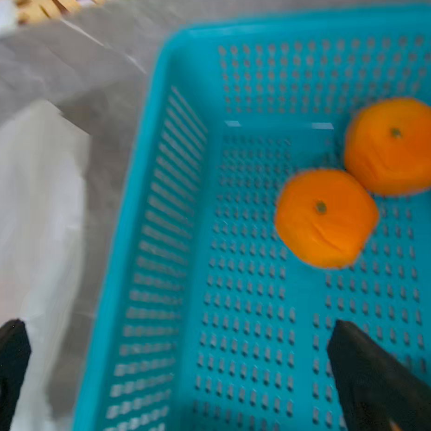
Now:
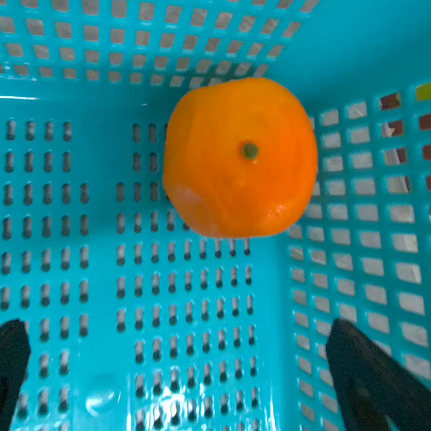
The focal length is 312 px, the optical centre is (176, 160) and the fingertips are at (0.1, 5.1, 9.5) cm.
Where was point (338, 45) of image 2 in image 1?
out of view
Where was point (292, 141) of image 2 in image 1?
[425, 127]
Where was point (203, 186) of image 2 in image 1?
[367, 153]
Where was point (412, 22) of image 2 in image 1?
out of view
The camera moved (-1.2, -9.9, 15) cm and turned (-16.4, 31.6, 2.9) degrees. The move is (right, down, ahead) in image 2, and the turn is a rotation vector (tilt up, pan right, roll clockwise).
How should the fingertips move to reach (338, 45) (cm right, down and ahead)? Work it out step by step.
In image 1: out of view, so can't triangulate
Estimated depth ≈ 14.0 cm
Right of the camera ≈ 7.3 cm
Down from the camera ≈ -4.8 cm
Offset = (right, down, depth) - fingertips = (7.3, -4.8, 14.0) - (0.1, 5.1, 9.5) = (7.2, -9.9, 4.5) cm
Would the fingertips close on that exact spot? no
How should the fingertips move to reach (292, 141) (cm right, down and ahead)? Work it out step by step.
In image 1: (425, 127)
Lens distortion: small
Without the rotation = (425, 127) rotated by (16.4, -31.6, -2.9) degrees = (218, 41)
Parallax in y = 41 - 141 = -100 px
Pixels from centre = 41 - 160 = -119 px
Depth = (focal length * move down - pixels from centre * move ahead) / parallax = (312 * (-9.9) - (-119) * 15) / (-100) = (-3088.8 - (-1785)) / (-100) = -1303.8 / (-100) = 13.0 cm
Right of the camera = (x - centre x) * depth / focal length = (292 - 176) * 13.0 / 312 = 4.8 cm
Down from the camera = (y - centre y) * depth / focal length = (141 - 160) * 13.0 / 312 = -0.8 cm
Offset = (right, down, depth) - fingertips = (4.8, -0.8, 13.0) - (0.1, 5.1, 9.5) = (4.7, -5.9, 3.5) cm
Would the fingertips close on that exact spot? no
